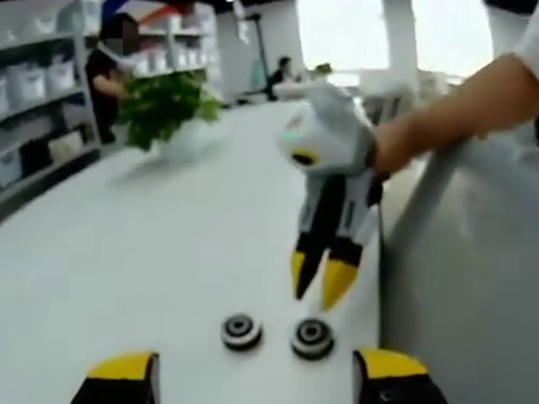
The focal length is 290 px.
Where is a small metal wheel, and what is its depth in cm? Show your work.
Location: (241, 333)
Endpoints: (221, 332), (262, 332)
Size in pixels = 262 - 221 = 41 px
Actual size ≈ 4.1 cm
Depth = focal length · actual size / size in pixels = 290 · 4.1 / 41 = 29.0 cm
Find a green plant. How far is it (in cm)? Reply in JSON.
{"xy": [161, 104], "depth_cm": 77.7}
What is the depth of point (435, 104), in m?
0.261
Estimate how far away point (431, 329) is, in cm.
22.0
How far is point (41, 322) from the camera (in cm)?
33.5
